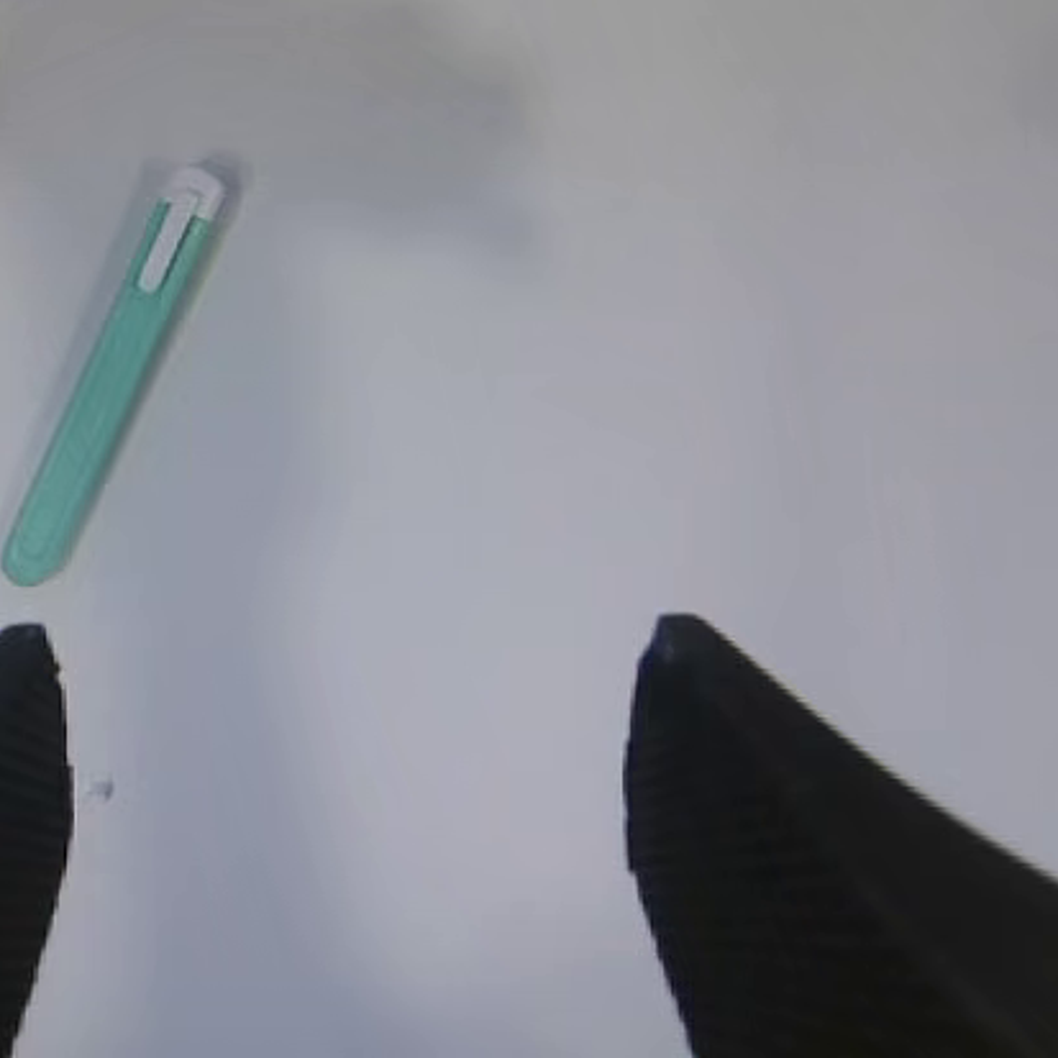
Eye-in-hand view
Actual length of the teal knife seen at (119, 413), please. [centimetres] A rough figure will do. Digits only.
13

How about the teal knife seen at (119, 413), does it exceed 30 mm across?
no

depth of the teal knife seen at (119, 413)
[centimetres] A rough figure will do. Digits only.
35

